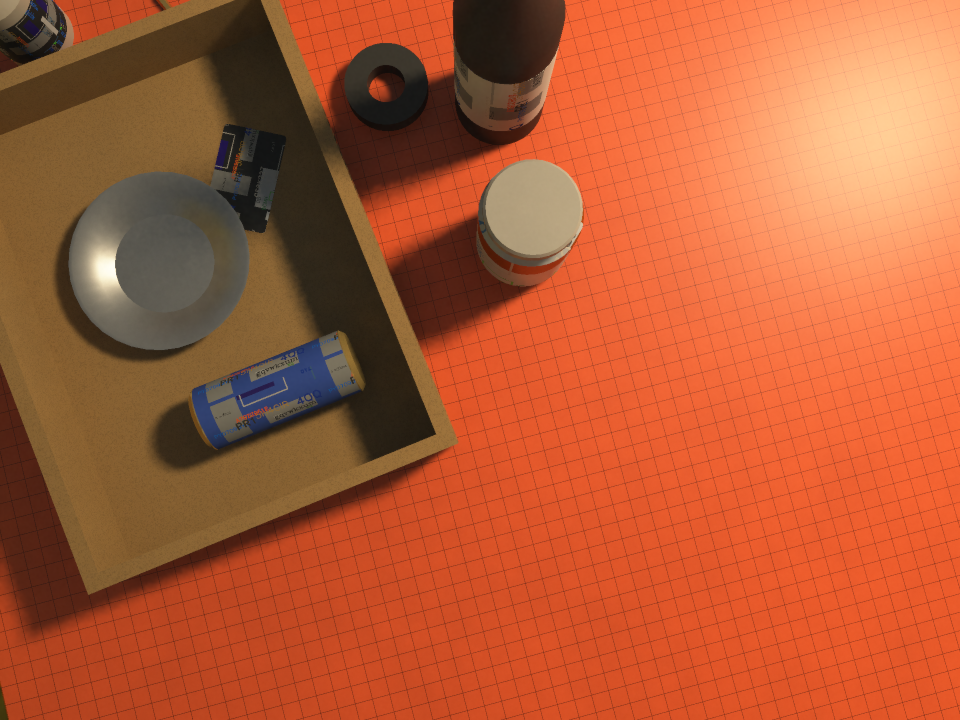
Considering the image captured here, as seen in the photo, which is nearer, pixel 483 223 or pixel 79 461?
pixel 483 223

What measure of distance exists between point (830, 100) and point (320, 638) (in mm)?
631

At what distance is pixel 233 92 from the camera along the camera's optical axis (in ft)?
2.725

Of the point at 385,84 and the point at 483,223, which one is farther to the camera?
the point at 385,84

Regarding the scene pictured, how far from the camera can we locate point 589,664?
0.807 metres

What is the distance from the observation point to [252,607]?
2.643ft

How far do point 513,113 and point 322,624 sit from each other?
442 mm

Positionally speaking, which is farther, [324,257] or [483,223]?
[324,257]

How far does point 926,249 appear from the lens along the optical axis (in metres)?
0.835

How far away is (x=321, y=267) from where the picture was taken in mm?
822

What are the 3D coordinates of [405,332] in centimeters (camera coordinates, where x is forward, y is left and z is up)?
(74.7, 5.7, 2.1)

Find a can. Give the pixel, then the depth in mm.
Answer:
(276,390), 762 mm

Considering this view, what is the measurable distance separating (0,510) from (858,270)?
2.463ft

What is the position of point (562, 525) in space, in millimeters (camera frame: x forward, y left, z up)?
(814, -69, -139)

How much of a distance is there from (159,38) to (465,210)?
0.280 metres

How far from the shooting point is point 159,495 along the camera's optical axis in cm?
80.7

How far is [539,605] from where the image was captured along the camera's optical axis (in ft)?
2.656

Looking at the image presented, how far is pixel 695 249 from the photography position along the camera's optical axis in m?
0.831
